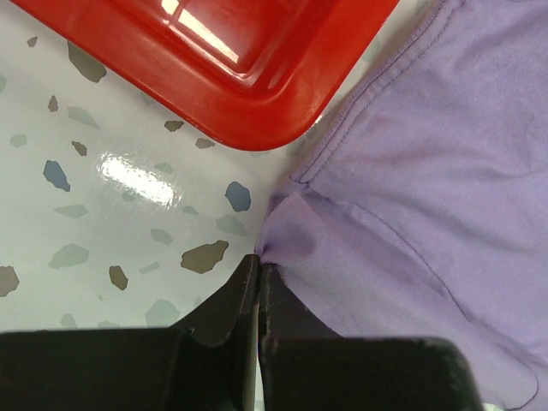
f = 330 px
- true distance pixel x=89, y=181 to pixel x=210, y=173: 5.8 centimetres
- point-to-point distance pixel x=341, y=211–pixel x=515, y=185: 9.4 centimetres
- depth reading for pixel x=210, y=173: 16.5 centimetres
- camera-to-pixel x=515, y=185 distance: 17.5 centimetres
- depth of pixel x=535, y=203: 17.9 centimetres
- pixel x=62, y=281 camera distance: 16.8 centimetres
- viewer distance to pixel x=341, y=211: 17.2 centimetres
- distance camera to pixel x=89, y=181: 15.9 centimetres
